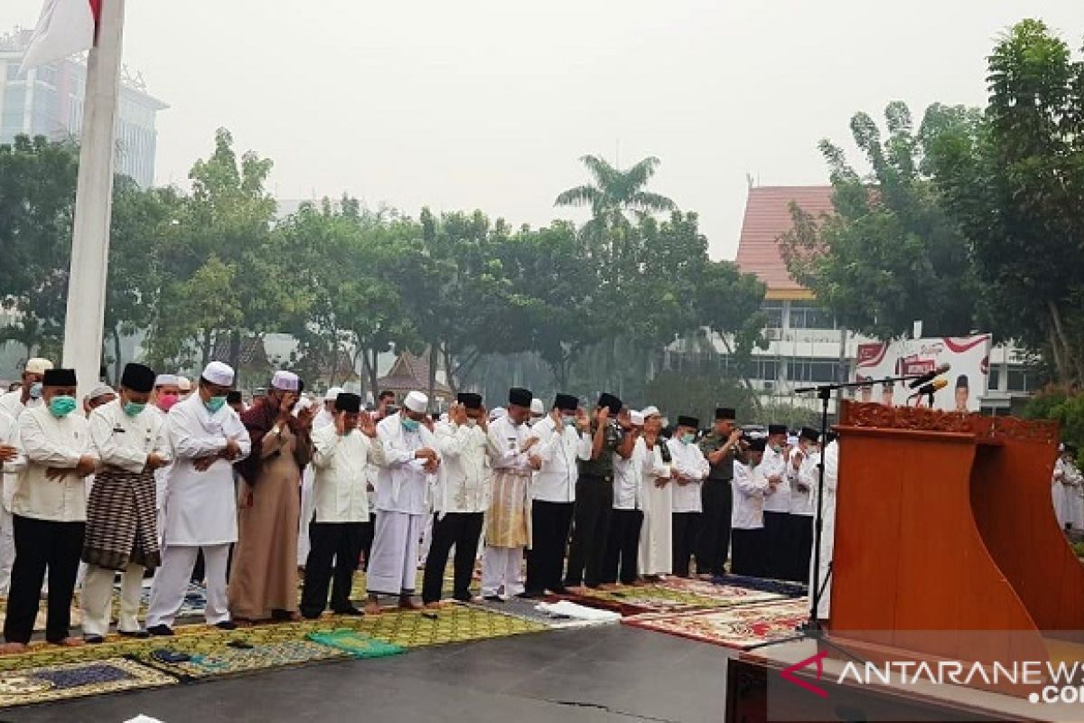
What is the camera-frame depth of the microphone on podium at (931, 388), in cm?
552.3
